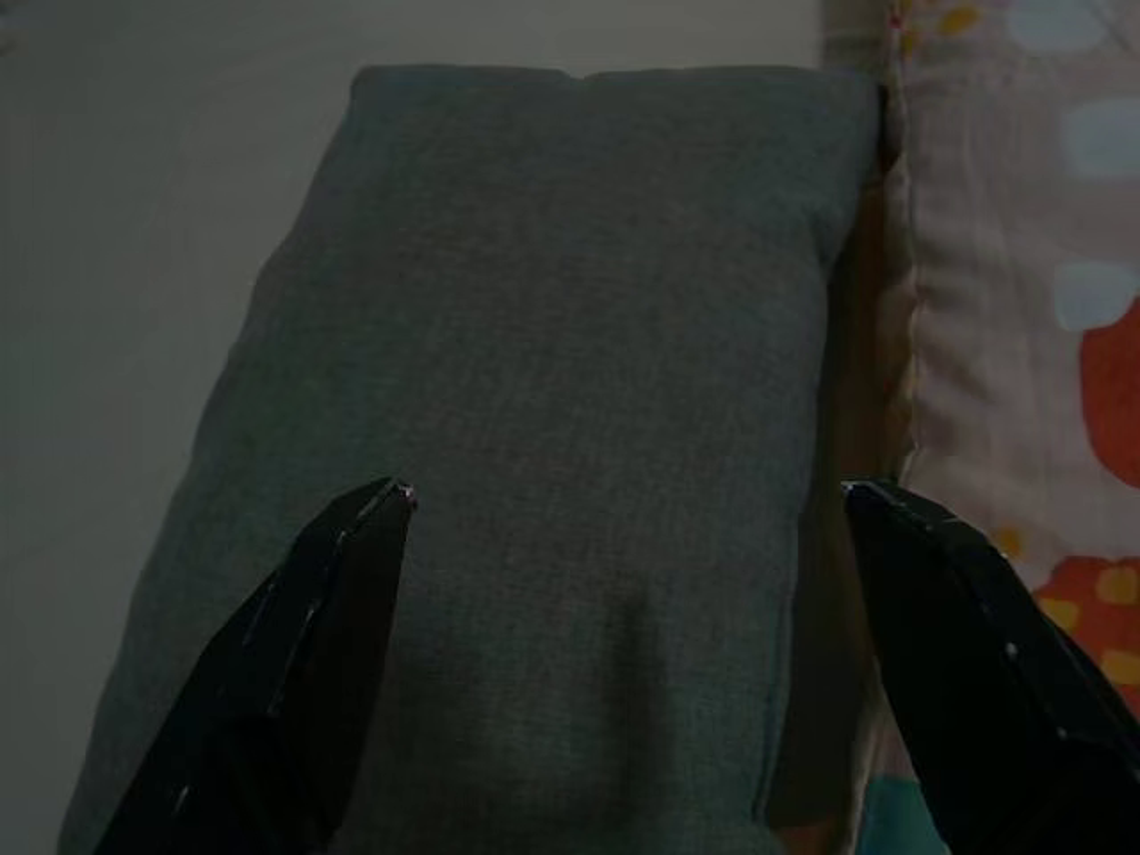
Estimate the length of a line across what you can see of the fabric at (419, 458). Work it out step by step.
Physical span ≈ 21.9 cm
Edge pixels: (199, 427), (797, 512)
Span in pixels = √((797 - 199)² + (512 - 427)²) = 604 px
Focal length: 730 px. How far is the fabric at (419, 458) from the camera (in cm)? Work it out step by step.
Depth = focal length · physical span / span in pixels = 730 · 21.9 / 604 = 26.5 cm
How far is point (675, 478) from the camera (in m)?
0.23
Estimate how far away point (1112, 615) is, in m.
0.19
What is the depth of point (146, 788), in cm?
6.1
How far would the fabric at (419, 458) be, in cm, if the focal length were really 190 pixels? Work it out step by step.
Depth = focal length · physical span / span in pixels = 190 · 21.9 / 604 = 6.9 cm
